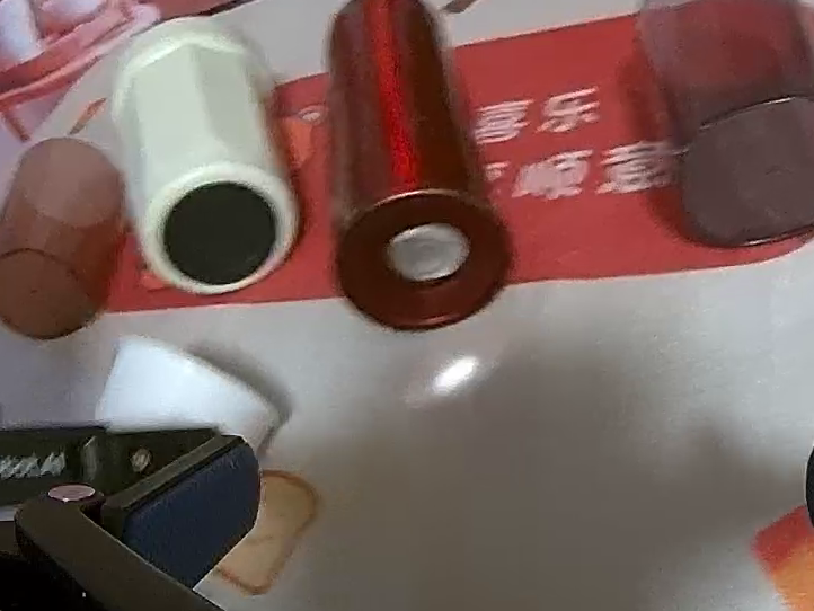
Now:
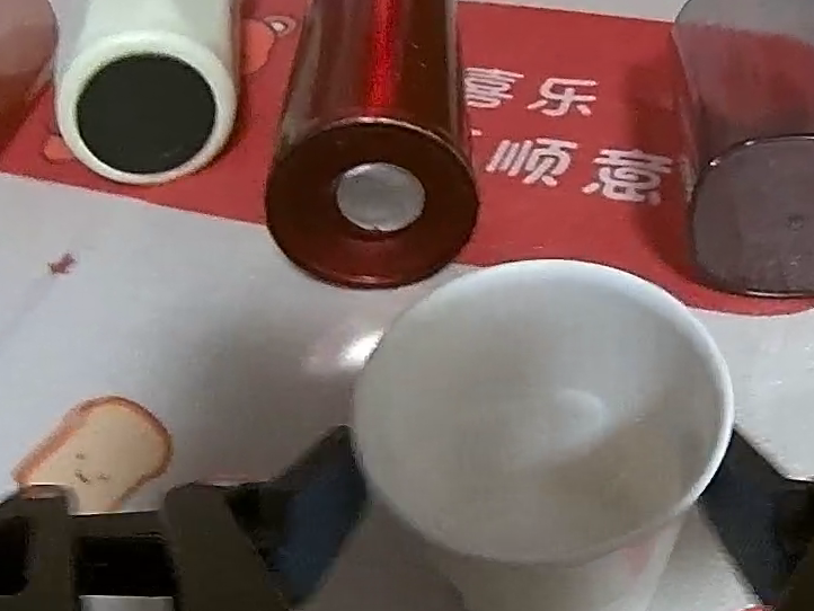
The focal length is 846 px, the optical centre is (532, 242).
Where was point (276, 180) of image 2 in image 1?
[342, 259]
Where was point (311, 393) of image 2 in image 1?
[417, 423]
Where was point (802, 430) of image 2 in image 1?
out of view
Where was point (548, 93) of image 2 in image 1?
[554, 111]
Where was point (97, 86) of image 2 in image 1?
[173, 223]
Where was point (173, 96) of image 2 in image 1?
[237, 213]
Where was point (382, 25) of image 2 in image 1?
[392, 105]
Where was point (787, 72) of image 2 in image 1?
[728, 50]
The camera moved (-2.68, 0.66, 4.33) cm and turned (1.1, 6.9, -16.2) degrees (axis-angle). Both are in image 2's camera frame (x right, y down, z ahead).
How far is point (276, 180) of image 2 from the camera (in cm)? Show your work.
In image 1: (342, 259)
Lens distortion: too large to triangulate
Estimated depth ≈ 23.4 cm
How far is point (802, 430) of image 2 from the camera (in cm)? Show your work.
In image 1: out of view, so can't triangulate
Estimated depth ≈ 21.3 cm
